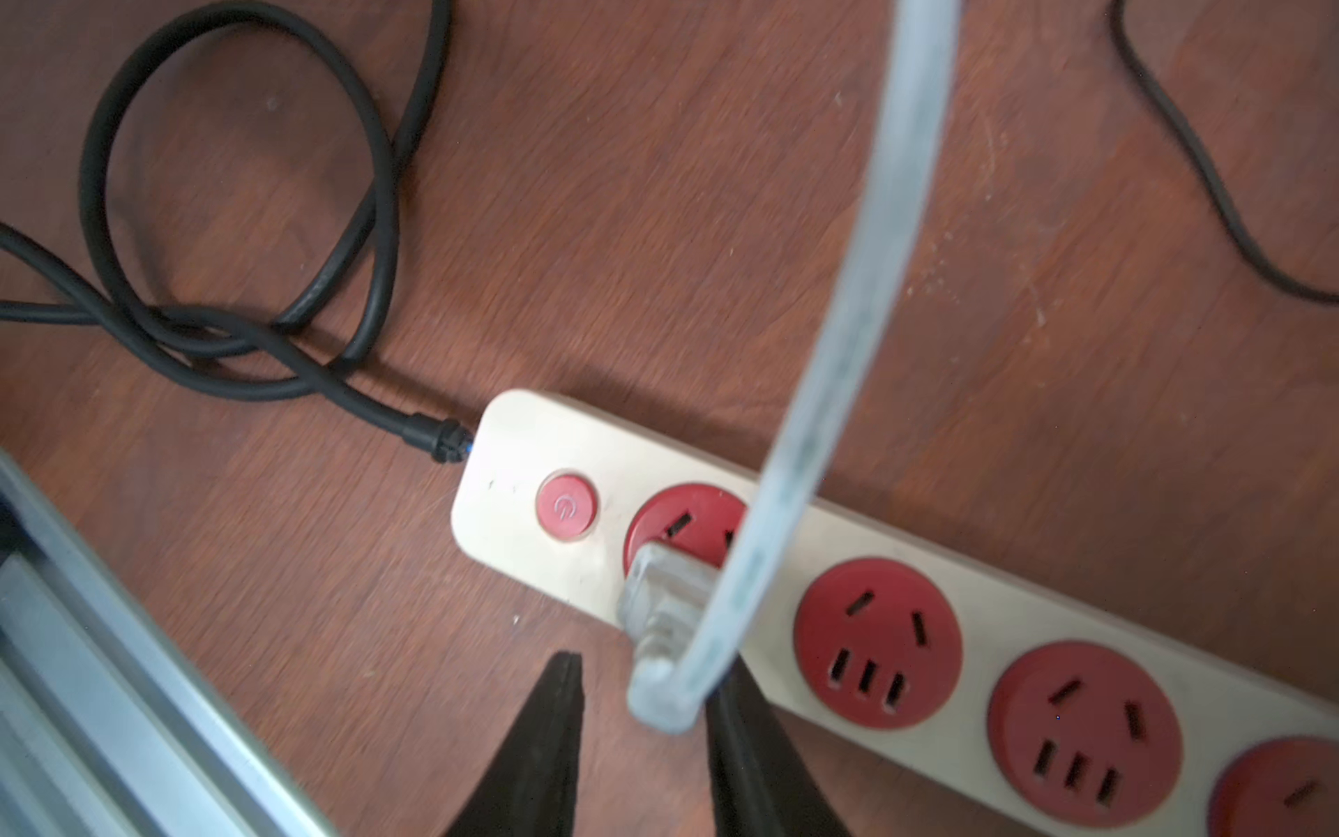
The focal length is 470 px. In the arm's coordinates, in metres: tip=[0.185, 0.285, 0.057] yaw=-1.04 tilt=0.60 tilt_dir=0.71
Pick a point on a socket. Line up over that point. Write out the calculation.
Socket: at (686, 517)
Where the gripper would land: (651, 680)
Offset right in the picture ≈ 0.006 m
Offset up in the picture ≈ 0.029 m
Picture right, in the arm's axes = (cos(yaw), sin(yaw)) = (cos(-1.04), sin(-1.04)) = (0.506, -0.862)
Picture up, in the arm's axes = (-sin(yaw), cos(yaw)) = (0.862, 0.506)
Move = offset right * picture right + offset up * picture up = 0.006 * (0.506, -0.862) + 0.029 * (0.862, 0.506) = (0.028, 0.010) m
New position = tip + move = (0.185, 0.285) + (0.028, 0.010) = (0.213, 0.295) m
Distance to move = sqrt(0.028^2 + 0.010^2) = 0.030 m
Already lined up (within 0.02 m)? 0.030 >= 0.02, so no
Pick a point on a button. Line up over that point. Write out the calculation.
Button: at (568, 503)
Where the gripper would land: (651, 680)
Offset right in the picture ≈ -0.025 m
Offset up in the picture ≈ 0.032 m
Picture right, in the arm's axes = (cos(yaw), sin(yaw)) = (cos(-1.04), sin(-1.04)) = (0.506, -0.862)
Picture up, in the arm's axes = (-sin(yaw), cos(yaw)) = (0.862, 0.506)
Move = offset right * picture right + offset up * picture up = -0.025 * (0.506, -0.862) + 0.032 * (0.862, 0.506) = (0.015, 0.038) m
New position = tip + move = (0.185, 0.285) + (0.015, 0.038) = (0.200, 0.323) m
Distance to move = sqrt(0.015^2 + 0.038^2) = 0.041 m
Already lined up (within 0.02 m)? 0.041 >= 0.02, so no
